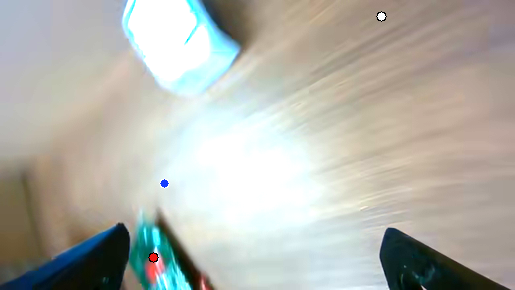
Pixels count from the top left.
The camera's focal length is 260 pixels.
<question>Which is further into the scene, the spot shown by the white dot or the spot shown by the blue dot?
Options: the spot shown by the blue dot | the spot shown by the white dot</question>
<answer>the spot shown by the blue dot</answer>
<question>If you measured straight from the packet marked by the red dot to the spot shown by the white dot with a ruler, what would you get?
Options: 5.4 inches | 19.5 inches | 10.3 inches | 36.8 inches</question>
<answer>19.5 inches</answer>
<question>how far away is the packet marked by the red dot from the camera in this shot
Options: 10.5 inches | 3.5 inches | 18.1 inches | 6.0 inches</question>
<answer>18.1 inches</answer>
